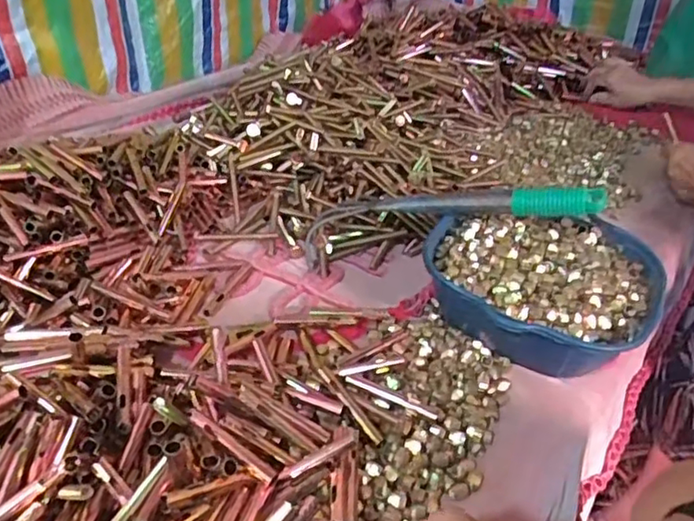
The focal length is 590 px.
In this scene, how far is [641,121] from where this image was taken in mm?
1101

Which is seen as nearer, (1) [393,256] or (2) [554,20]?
(1) [393,256]

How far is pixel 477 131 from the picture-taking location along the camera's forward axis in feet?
3.482

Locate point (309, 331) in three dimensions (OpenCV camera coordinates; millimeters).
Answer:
(-39, 74, 614)

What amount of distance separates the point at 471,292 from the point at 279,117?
392mm

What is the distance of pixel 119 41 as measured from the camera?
1.055m

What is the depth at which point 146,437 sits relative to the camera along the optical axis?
45.9 centimetres

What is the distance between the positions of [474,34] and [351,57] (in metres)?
0.359

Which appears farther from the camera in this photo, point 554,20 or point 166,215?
point 554,20

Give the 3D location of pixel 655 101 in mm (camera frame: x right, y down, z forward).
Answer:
(579, -298, 1117)

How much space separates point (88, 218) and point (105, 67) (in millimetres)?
502

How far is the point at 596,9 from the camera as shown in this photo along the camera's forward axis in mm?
1312

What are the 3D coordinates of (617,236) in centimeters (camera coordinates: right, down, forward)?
(29.8, -2.6, 65.4)

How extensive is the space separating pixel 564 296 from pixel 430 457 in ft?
0.670

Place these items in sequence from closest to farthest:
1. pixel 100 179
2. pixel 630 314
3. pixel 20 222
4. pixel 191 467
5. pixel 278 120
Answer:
pixel 191 467, pixel 630 314, pixel 20 222, pixel 100 179, pixel 278 120

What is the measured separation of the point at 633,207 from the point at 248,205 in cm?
55.5

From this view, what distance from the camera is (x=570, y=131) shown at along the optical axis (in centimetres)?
103.9

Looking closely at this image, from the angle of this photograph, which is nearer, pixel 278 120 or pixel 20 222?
pixel 20 222

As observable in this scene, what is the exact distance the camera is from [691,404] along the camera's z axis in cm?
74.3

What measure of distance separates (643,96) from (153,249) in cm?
93.6

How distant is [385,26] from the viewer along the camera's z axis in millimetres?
1162

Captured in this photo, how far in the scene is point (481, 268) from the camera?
59.6 cm

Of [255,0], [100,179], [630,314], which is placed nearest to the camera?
[630,314]
